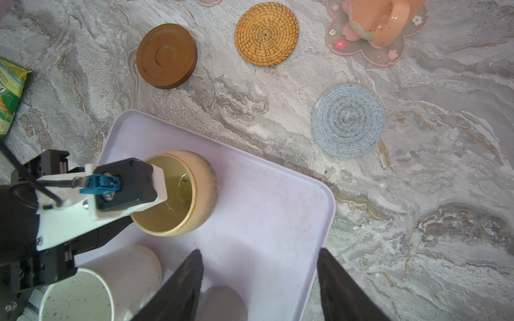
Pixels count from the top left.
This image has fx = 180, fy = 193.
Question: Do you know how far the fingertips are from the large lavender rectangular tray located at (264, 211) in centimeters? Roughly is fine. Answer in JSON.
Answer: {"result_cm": 18}

